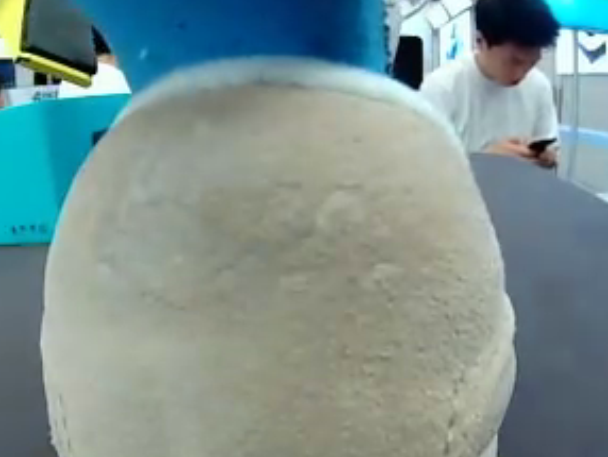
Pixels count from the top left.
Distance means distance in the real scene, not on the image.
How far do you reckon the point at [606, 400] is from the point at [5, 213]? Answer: 49.9 cm.
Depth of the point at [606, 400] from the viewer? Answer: 15.9 cm.
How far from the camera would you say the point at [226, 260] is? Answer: 4.8 cm.
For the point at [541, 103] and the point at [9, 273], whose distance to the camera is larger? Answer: The point at [541, 103].
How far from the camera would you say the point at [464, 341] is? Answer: 5.0 cm.
